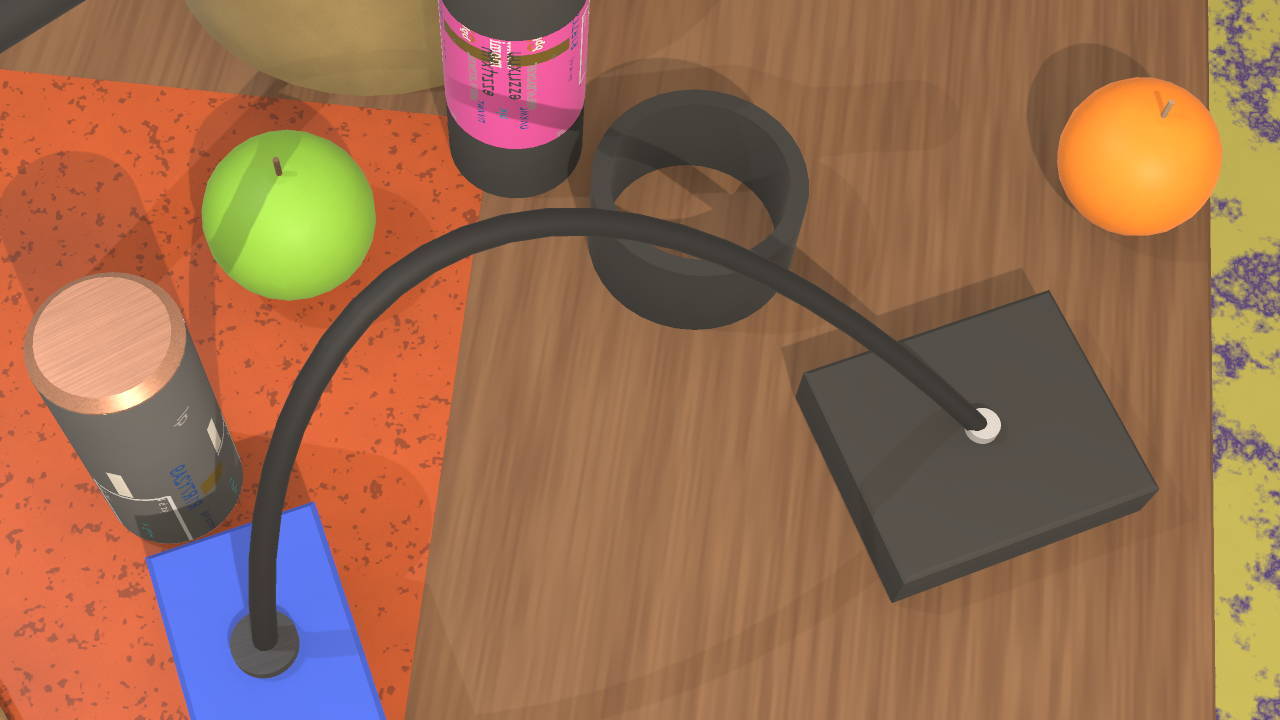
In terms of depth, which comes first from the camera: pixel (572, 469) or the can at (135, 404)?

can at (135, 404)

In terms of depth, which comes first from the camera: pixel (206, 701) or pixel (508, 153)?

pixel (206, 701)

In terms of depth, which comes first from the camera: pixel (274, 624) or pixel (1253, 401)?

pixel (274, 624)

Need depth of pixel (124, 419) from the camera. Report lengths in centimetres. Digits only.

55.7

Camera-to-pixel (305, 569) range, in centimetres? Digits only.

59.6

